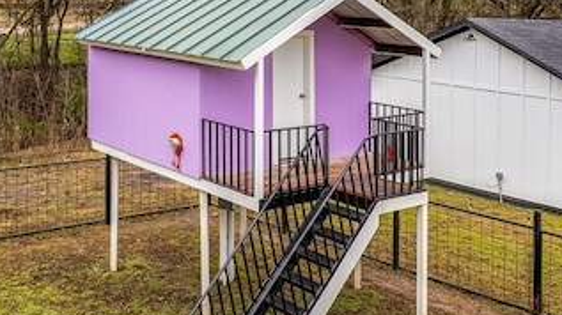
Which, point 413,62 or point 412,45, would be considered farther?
point 413,62

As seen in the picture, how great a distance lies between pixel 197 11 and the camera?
7782 millimetres

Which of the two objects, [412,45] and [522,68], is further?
[522,68]

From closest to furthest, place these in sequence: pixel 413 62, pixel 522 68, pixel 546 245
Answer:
pixel 546 245 → pixel 522 68 → pixel 413 62

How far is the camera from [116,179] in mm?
9136

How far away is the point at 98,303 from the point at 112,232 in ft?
3.92

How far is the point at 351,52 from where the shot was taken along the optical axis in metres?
7.84

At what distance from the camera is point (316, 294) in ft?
20.6

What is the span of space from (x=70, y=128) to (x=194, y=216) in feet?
21.5

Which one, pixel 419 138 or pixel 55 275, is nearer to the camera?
pixel 419 138

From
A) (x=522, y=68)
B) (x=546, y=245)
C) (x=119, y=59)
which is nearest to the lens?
(x=119, y=59)

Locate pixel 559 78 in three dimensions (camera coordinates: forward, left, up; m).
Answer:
(12.48, -4.77, 1.36)

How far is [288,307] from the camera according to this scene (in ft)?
21.3

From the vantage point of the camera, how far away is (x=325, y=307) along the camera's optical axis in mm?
6288

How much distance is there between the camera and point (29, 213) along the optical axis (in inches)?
472

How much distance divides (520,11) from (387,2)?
655 cm

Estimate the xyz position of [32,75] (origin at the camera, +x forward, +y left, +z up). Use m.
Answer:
(18.02, 6.19, 2.06)

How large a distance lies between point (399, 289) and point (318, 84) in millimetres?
3013

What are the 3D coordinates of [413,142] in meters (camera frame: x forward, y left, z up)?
(7.20, -1.31, 0.15)

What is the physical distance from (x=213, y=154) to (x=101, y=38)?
2.45 meters

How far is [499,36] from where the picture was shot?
13.3m

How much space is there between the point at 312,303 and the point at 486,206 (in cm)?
784

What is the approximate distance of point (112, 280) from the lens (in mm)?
9133
